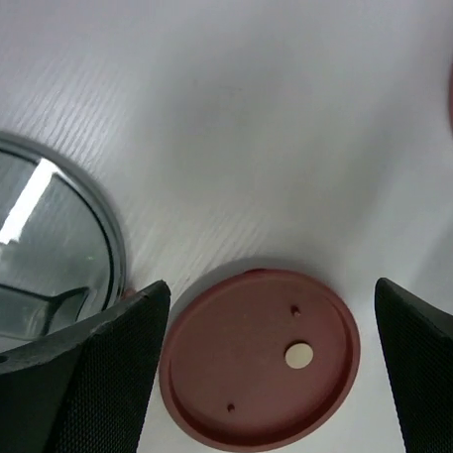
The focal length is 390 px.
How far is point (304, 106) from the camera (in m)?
0.246
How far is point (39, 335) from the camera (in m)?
0.189
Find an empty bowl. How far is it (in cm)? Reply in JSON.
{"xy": [19, 228], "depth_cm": 20.8}
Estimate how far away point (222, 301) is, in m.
0.259
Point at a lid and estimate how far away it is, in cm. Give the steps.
Position in the image: (247, 367)
Edges: (172, 418), (344, 304)
Size in the image = sqrt((344 - 172)^2 + (418 - 304)^2) = 206 px
Real size: about 14.4 cm
Distance = focal length * real size / size in the image = 390 * 14.4 / 206 = 27.3 cm
